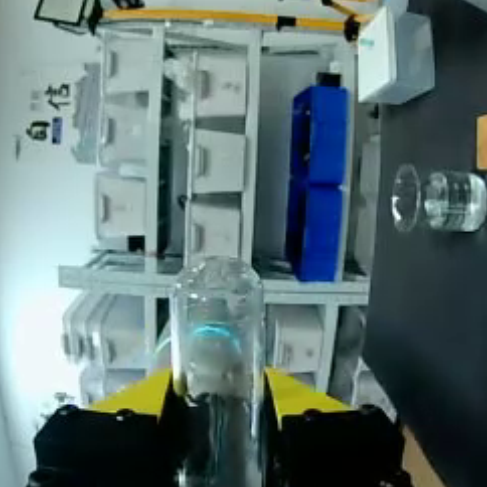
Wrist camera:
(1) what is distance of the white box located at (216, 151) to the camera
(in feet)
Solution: 5.7 ft
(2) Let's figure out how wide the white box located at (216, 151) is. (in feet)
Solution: 0.7 ft
